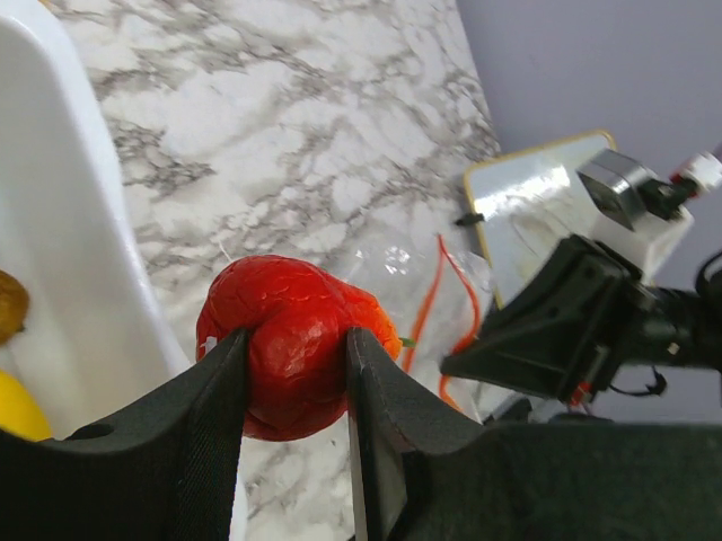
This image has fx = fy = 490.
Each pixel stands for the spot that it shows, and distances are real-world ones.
(1) Can you measure pixel (21,303) to pixel (529,91)?
Solution: 80.1cm
(2) What depth would a depth sensor at the camera report for pixel (323,317)?
Solution: 13.5cm
(3) What's the camera's distance to pixel (28,178)?
Solution: 28.0cm
(4) Checking: how far is pixel (178,302) from my camera right now?
Solution: 39.4cm
(5) Compute the norm of the vector from pixel (323,317) to pixel (28,178).
Solution: 25.0cm
(6) distance camera pixel (529,91)
Solution: 83.4cm
(7) Depth reading at pixel (21,303)?
Solution: 28.3cm
(8) So is pixel (590,389) further from the camera than 20cm, would you say? (Y/N)
Solution: Y
